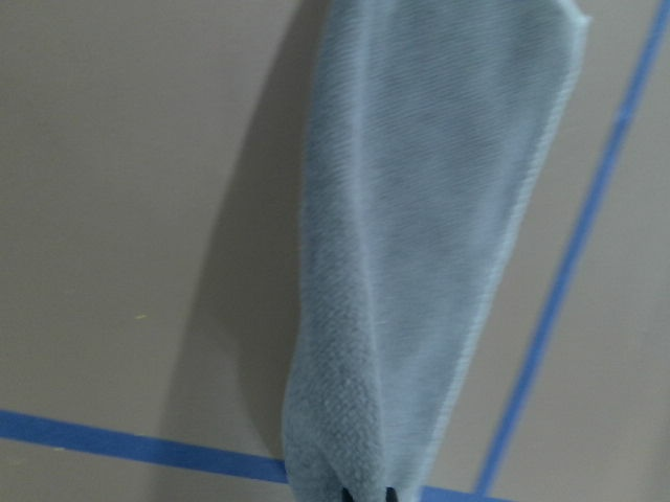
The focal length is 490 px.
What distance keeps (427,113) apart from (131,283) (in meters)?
0.147

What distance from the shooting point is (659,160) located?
10.94 inches

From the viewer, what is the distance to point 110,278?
0.188 meters

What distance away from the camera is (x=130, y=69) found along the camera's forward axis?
182 millimetres

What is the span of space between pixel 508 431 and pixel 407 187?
14.6 centimetres

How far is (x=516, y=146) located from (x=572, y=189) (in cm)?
4.3

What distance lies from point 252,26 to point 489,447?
0.772 feet

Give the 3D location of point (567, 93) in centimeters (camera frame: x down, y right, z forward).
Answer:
(-8.1, 11.8, 24.5)

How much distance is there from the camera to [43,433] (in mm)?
184

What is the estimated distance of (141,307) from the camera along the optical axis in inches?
7.53

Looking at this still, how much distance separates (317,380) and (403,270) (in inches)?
3.08

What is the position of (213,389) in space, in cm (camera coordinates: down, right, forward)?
(5.7, -5.1, 20.3)

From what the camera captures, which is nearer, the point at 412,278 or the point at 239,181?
the point at 239,181

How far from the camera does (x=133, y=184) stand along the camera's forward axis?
0.614 ft

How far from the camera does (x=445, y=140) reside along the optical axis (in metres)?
0.228

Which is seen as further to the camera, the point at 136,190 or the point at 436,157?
the point at 436,157

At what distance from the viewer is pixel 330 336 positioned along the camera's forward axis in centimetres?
17.4

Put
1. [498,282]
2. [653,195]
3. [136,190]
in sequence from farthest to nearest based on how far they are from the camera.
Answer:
[653,195] > [498,282] > [136,190]

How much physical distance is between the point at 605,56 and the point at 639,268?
122 mm

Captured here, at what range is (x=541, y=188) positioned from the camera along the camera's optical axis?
0.817ft

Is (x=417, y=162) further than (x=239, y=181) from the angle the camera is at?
Yes

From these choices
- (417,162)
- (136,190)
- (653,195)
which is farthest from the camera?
(653,195)

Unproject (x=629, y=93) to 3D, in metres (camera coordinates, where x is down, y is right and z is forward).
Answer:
(-0.087, 0.160, 0.263)
